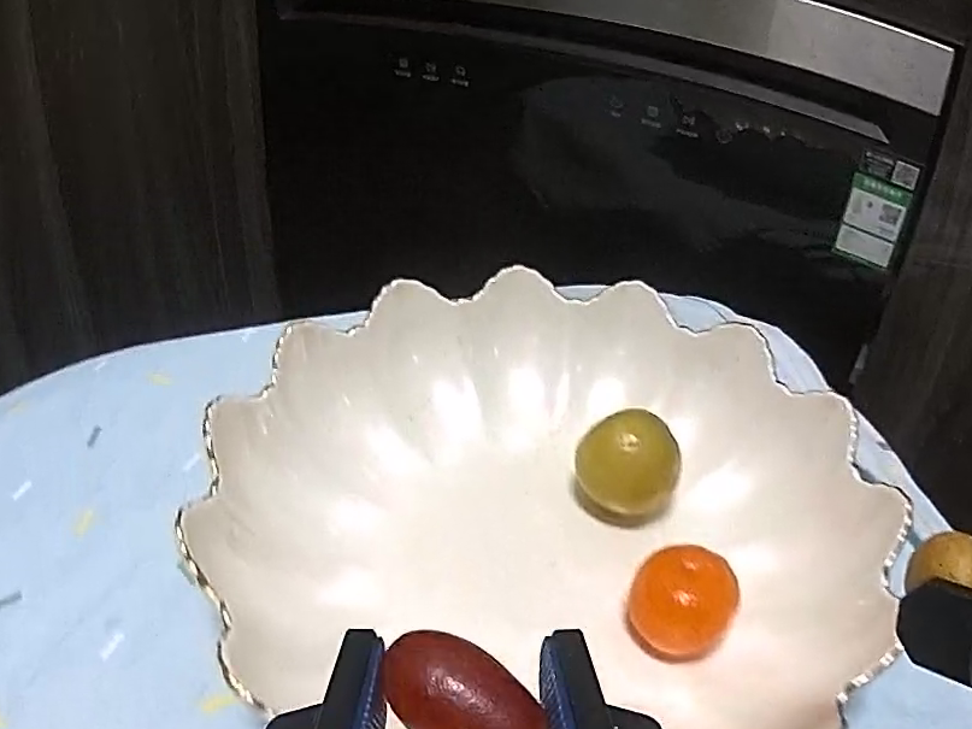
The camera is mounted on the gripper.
Question: Which of the image's two halves, left or right, should you print if you want the part of the cloth seen at [13, 609] out of the print? Answer in JSON.
Answer: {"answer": "right"}

Question: Suppose a robot must pull the small orange seen at [684, 605], not push it, so it ends up further off-centre in the image. Which side of the small orange seen at [684, 605] should the gripper hold, left or right? Answer in JSON.
Answer: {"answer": "right"}

Question: Would cropping away the right half of the photo leave the small orange seen at [684, 605] in it? Answer in JSON.
Answer: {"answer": "no"}

